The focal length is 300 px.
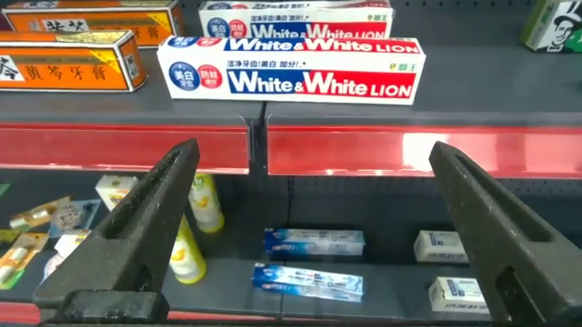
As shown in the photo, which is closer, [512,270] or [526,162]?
[512,270]

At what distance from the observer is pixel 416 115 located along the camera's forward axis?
23.7 cm

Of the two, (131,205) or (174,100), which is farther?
(174,100)

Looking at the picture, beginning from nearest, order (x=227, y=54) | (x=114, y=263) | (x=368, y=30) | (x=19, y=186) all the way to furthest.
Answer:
(x=114, y=263) < (x=227, y=54) < (x=368, y=30) < (x=19, y=186)

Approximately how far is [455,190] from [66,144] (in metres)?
0.285

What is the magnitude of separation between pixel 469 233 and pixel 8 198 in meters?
0.978

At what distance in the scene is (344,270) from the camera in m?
0.592

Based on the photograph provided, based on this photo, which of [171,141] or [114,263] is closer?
[114,263]

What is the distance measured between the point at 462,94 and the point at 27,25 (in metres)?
0.468

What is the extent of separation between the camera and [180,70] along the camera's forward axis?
0.243 meters

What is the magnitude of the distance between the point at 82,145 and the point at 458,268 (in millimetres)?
655

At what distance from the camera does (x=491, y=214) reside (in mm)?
90

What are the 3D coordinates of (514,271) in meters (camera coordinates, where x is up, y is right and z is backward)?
(-0.028, 0.061, -0.081)

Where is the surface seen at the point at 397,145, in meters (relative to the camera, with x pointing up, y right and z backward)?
(0.018, 0.085, -0.237)

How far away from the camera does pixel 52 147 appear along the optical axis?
0.247 metres

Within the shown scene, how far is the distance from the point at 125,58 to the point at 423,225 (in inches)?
25.01

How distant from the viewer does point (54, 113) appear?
0.243 metres

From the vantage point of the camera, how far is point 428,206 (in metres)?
0.694

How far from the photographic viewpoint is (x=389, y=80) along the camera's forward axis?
23.5 cm

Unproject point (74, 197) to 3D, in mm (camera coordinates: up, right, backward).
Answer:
(-72, -531, -717)

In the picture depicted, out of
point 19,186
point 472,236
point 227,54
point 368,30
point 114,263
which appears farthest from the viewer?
point 19,186

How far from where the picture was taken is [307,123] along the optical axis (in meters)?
0.239
